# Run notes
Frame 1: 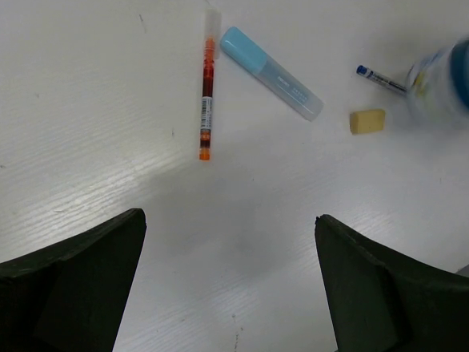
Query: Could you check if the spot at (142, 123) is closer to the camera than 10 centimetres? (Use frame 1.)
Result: no
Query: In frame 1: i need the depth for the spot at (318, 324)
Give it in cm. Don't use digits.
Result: thirty-two centimetres
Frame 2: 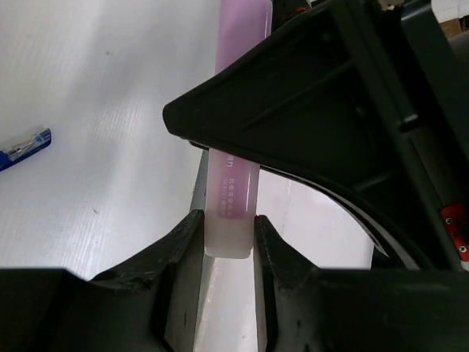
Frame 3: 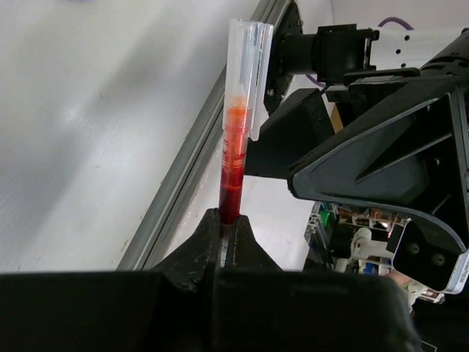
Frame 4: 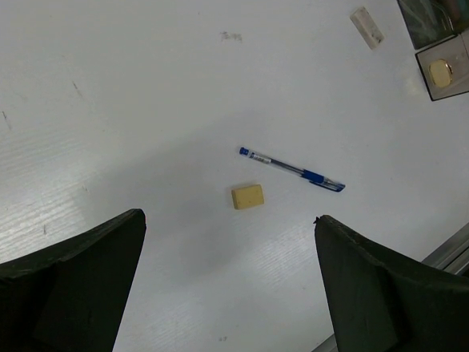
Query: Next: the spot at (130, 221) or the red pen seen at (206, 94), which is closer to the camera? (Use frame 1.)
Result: the spot at (130, 221)
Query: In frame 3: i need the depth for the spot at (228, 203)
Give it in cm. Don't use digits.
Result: fourteen centimetres
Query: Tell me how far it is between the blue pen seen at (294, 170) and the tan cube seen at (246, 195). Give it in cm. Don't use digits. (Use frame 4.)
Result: seven centimetres
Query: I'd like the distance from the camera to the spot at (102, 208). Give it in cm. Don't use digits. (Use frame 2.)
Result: thirty centimetres
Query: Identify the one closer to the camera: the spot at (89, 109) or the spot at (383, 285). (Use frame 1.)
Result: the spot at (383, 285)
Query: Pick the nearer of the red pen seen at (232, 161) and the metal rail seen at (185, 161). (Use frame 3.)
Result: the red pen
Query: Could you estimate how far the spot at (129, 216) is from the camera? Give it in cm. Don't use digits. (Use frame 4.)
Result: thirteen centimetres
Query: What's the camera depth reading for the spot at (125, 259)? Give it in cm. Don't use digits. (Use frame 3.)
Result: thirty-one centimetres
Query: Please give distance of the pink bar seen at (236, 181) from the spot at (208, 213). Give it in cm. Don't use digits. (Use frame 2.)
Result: two centimetres
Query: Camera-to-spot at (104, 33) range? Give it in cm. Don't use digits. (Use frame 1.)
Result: twenty-eight centimetres
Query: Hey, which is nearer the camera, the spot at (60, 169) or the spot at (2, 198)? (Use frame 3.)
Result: the spot at (2, 198)
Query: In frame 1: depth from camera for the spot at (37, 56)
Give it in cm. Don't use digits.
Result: twenty-seven centimetres
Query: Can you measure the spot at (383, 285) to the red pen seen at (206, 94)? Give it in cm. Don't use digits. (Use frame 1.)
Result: twenty-four centimetres
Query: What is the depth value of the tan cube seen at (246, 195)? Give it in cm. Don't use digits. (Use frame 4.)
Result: thirty-four centimetres
